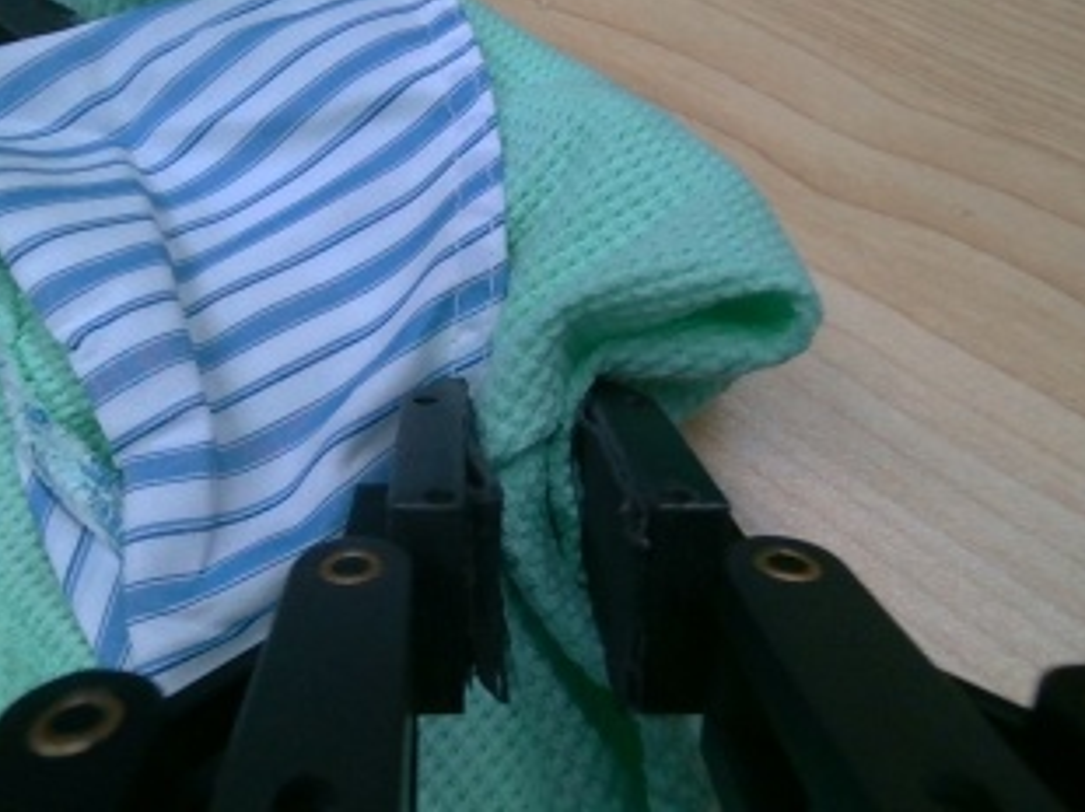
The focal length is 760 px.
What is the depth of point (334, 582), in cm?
6.3
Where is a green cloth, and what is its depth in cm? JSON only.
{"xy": [663, 299], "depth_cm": 8.3}
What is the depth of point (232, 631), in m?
0.082
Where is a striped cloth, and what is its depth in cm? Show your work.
Pixel: (208, 162)
Edges: (4, 376), (489, 95)
Size in the image = √((489 − 4)² + (376 − 95)²) = 561 px
Real size ≈ 7.4 cm
Depth = focal length × real size / size in the image = 760 × 7.4 / 561 = 10.0 cm
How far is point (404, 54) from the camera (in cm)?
10.7
